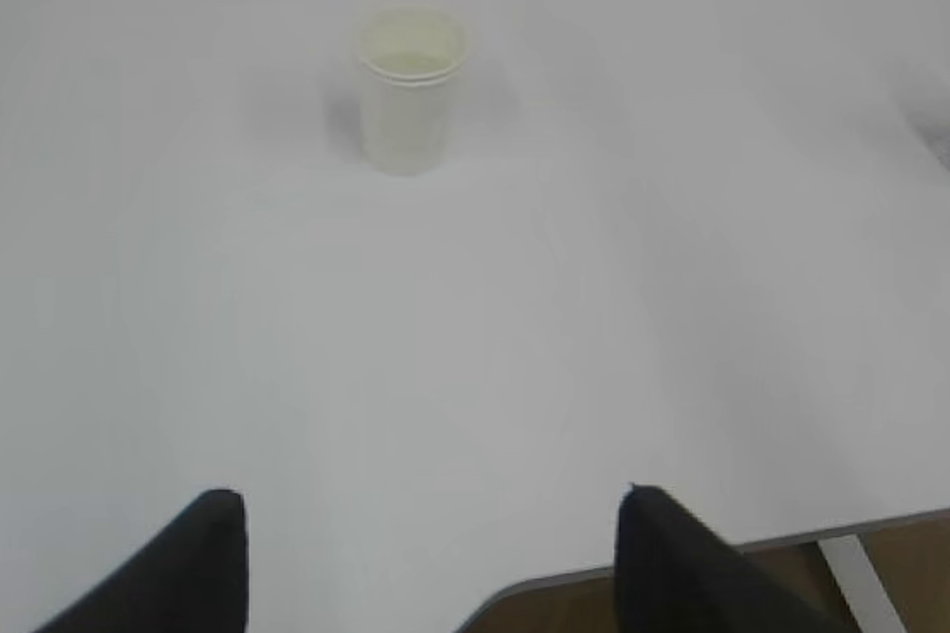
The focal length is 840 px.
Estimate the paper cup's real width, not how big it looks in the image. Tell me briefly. Looks like 5 centimeters.
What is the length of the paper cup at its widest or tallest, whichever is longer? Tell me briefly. Roughly 9 centimeters at its longest.
